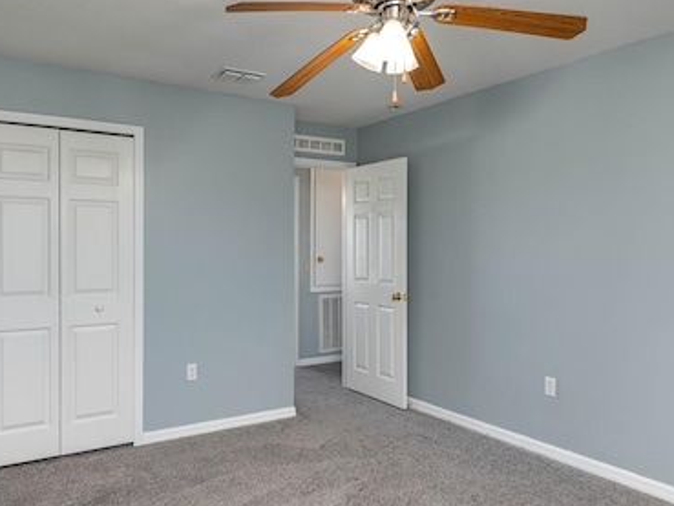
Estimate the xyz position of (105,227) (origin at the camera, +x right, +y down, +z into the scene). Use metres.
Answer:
(-1.51, -0.17, 3.47)

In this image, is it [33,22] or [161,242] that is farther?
[161,242]

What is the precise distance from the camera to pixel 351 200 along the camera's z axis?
16.4ft

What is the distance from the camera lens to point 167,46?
9.88 ft

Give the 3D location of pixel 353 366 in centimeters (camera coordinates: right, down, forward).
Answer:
(13, 103, 503)

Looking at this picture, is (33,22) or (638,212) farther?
(638,212)

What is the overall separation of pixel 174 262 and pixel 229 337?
2.25ft

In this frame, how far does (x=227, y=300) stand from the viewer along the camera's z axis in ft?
13.0

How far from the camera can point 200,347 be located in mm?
3826

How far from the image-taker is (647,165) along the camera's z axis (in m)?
3.12

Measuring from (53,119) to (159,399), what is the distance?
1935 millimetres

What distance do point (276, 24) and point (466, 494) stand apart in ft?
8.65

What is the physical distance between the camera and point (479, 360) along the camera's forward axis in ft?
13.3

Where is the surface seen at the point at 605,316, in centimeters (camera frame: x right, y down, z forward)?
(154, 37, 331)

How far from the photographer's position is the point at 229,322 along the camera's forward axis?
3.97 meters

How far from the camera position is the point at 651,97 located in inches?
122

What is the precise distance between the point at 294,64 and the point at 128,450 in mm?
2663

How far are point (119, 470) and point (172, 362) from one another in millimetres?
785

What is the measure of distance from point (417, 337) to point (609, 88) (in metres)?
2.26

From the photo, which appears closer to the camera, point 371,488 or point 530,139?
point 371,488

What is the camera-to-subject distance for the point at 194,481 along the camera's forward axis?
3.03 m

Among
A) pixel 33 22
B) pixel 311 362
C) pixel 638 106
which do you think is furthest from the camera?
pixel 311 362

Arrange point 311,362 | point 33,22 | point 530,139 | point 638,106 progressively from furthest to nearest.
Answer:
point 311,362, point 530,139, point 638,106, point 33,22
